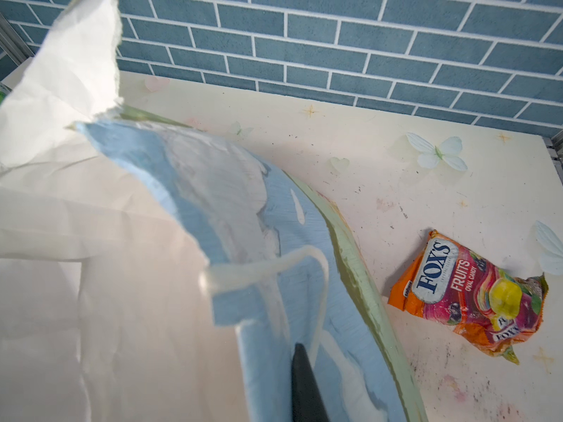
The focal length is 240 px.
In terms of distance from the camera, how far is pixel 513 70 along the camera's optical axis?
40.6 cm

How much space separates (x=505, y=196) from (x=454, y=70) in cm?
22.5

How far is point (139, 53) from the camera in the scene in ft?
1.744

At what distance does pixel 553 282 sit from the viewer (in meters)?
0.330

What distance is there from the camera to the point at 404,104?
0.495 metres

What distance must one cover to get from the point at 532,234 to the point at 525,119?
9.64 inches

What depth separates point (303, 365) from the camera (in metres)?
0.069

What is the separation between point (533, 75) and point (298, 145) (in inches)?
16.24

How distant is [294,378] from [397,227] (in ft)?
1.151

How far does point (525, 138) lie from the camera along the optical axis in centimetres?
46.6

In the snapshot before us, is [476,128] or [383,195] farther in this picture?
[476,128]

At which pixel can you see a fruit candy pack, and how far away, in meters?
(466,296), 0.270 meters

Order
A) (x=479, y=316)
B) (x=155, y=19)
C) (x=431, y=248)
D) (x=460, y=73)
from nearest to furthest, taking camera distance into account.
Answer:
1. (x=479, y=316)
2. (x=431, y=248)
3. (x=460, y=73)
4. (x=155, y=19)

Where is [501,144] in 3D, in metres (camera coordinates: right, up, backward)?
(0.427, 0.121, -0.458)

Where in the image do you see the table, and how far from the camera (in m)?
[365, 165], 0.427 m

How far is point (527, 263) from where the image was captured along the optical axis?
344mm

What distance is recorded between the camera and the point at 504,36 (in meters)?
0.372

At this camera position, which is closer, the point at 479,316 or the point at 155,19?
the point at 479,316

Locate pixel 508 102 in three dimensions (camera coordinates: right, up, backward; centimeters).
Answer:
(43.3, 19.2, -45.1)
